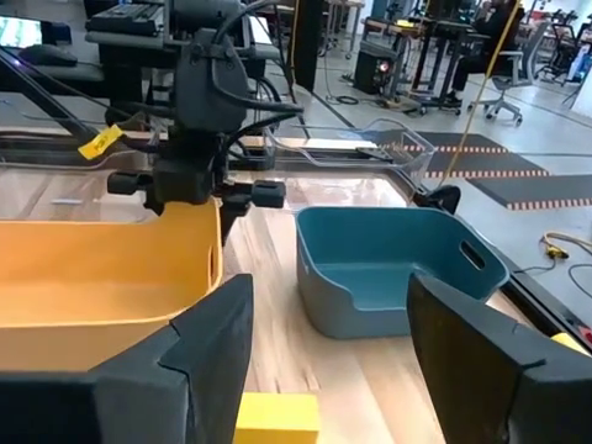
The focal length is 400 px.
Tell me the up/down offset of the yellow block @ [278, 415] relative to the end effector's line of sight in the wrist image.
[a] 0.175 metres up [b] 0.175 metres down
[b]
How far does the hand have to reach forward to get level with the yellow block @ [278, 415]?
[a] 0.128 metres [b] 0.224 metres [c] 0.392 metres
[a]
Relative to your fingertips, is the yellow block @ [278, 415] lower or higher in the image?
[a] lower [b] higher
[a]
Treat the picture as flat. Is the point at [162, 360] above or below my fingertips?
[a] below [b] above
[a]
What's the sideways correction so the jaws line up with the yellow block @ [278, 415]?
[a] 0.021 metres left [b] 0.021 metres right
[a]
